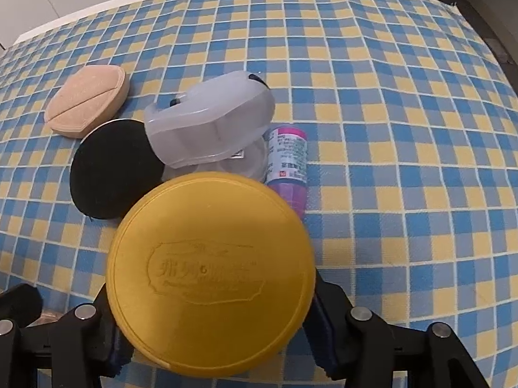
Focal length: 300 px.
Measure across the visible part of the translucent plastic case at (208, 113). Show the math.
Actual size ≈ 3.2 cm
Edge pixels: (196, 84), (228, 157)
Size in the image = √((228 − 196)² + (157 − 84)²) = 80 px
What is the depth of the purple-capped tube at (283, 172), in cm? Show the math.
Actual size ≈ 1.9 cm
Edge pixels: (266, 172), (306, 172)
Size in the image = 306 − 266 = 40 px
Distance = focal length × actual size ÷ size in the image = 300 × 1.9 ÷ 40 = 14.2 cm
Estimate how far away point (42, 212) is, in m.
0.164
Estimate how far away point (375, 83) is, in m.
0.158
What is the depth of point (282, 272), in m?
0.078
